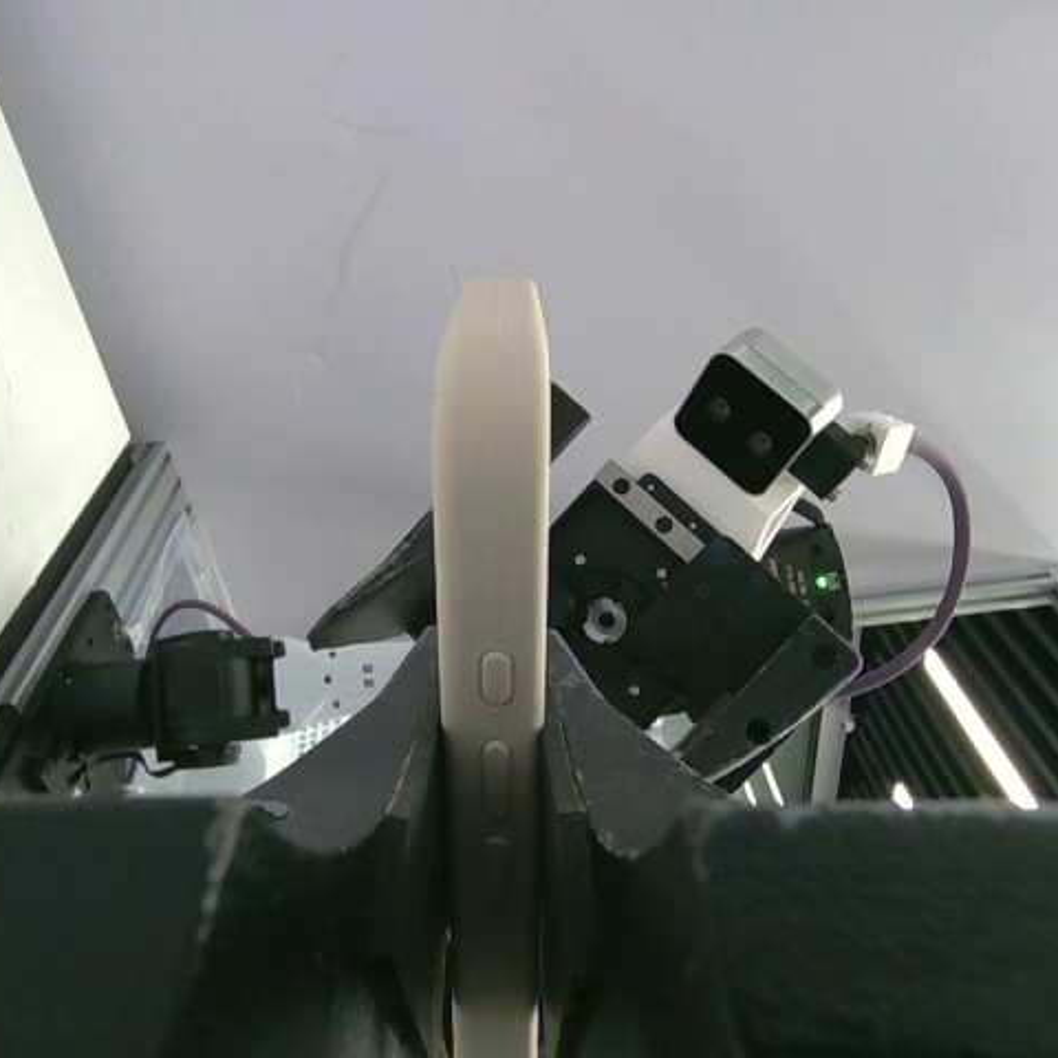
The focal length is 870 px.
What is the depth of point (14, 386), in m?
0.580
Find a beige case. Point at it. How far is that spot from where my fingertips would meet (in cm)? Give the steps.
Where the fingertips would meet: at (494, 642), depth ≈ 14.9 cm
Beige case: at (494, 384), depth ≈ 9.1 cm
Forward = object depth − fingertip depth = 9.1 − 14.9 = -5.8 cm
Right of the fingertips ≈ 0.1 cm
Down from the fingertips ≈ -3.4 cm
Straight-line distance = √(forward² + right² + down²) = √((-5.8)² + 0.1² + (-3.4)²) = 6.7 cm
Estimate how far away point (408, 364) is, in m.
0.781
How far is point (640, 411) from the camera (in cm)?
81.0
